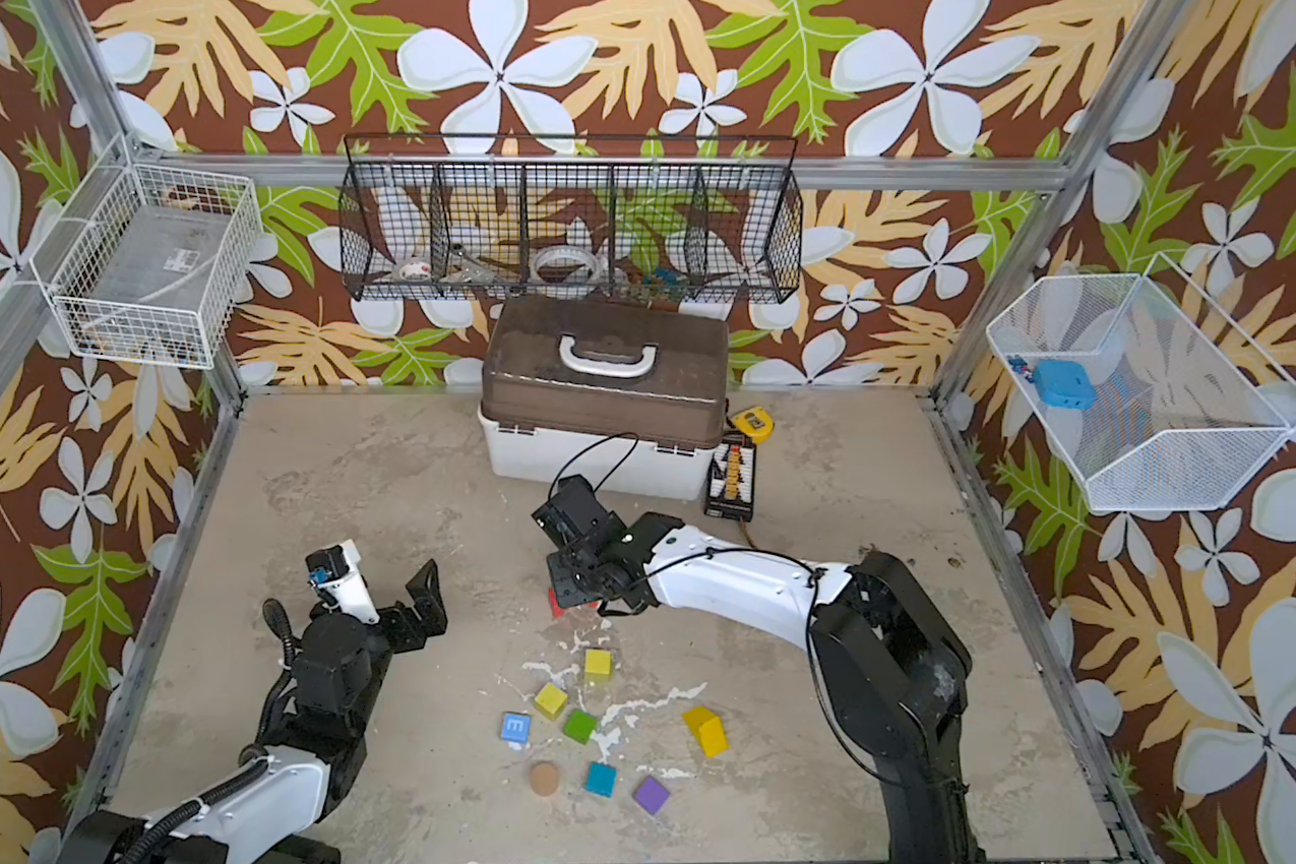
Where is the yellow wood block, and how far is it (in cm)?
(708, 730), 86.6 cm
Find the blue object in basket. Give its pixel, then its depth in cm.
(1064, 383), 86.9 cm
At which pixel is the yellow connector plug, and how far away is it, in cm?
(753, 421), 115.9 cm
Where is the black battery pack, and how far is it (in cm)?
(730, 494), 107.6 cm
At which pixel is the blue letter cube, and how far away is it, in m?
(514, 728), 0.868 m
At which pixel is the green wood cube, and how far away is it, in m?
(579, 726), 0.887 m
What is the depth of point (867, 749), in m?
0.55
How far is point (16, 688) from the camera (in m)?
0.76
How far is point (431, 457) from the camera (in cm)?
114.6
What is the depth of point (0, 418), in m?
0.74
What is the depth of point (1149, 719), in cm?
83.9
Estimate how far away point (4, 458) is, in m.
0.74
